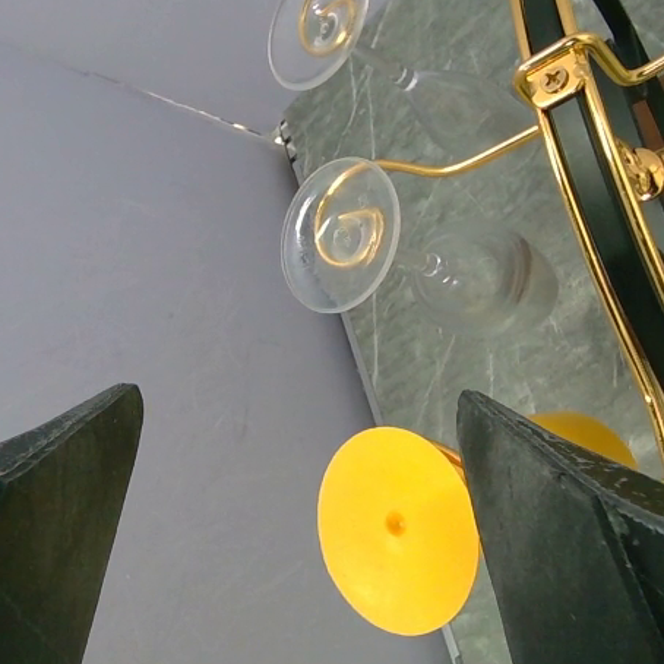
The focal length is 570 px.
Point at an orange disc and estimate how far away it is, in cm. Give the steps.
Position in the image: (397, 527)
Edges: (376, 429), (419, 634)
Size in pixels = √((419 - 376)² + (634 - 429)²) = 209 px
True size ≈ 7.3 cm
Depth = focal length · true size / size in pixels = 570 · 7.3 / 209 = 19.9 cm
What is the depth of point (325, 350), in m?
0.617
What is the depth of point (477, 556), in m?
0.189
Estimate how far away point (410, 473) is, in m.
0.212
